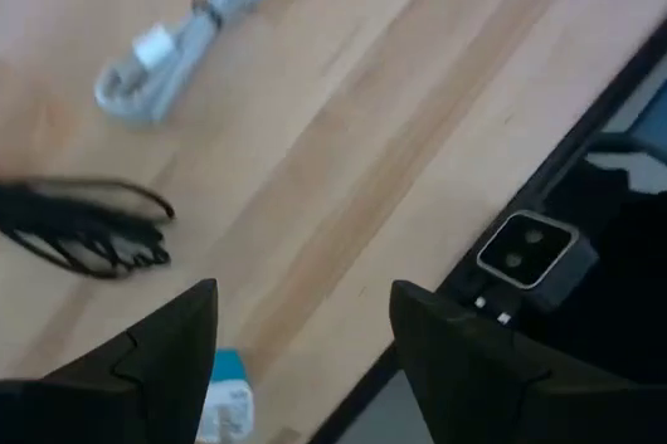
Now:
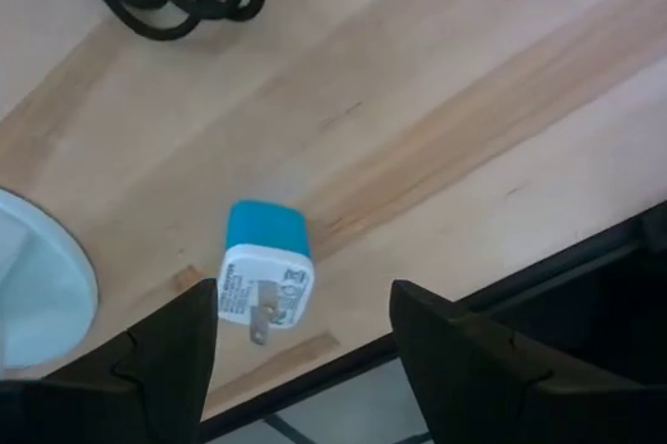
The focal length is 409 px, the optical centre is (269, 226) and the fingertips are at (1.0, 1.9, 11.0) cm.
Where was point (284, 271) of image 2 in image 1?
[229, 394]
